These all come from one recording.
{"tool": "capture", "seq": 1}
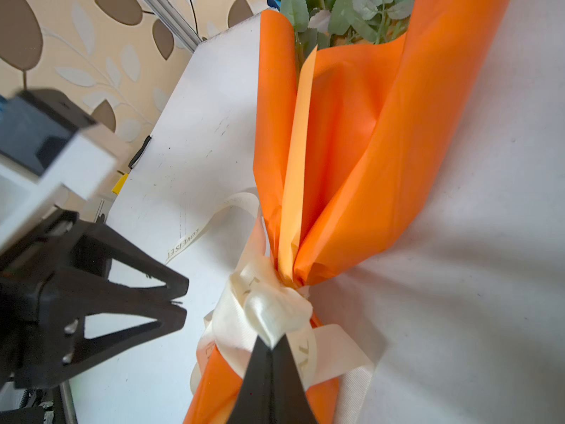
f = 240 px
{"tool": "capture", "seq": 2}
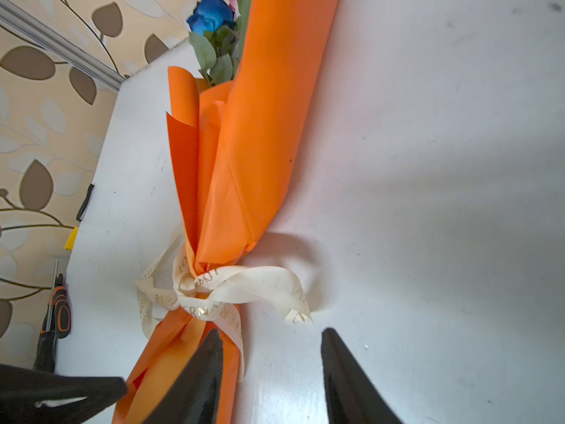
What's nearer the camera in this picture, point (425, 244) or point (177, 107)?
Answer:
Point (425, 244)
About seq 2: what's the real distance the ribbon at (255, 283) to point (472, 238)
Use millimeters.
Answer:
153 millimeters
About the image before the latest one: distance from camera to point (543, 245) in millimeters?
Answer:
136 millimeters
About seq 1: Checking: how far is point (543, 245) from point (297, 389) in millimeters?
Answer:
157 millimeters
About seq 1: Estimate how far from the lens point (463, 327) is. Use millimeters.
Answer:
142 millimeters
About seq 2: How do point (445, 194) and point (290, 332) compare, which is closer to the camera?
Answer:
Point (445, 194)
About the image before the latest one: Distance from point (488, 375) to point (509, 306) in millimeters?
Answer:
36 millimeters
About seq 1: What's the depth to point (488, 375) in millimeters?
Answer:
130 millimeters
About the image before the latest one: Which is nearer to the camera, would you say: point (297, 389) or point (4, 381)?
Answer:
Point (297, 389)
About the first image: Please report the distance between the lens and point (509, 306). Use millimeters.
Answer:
135 millimeters
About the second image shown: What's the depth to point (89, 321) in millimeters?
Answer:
412 millimeters
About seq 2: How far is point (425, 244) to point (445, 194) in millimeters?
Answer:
37 millimeters
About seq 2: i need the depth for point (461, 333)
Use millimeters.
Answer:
156 millimeters
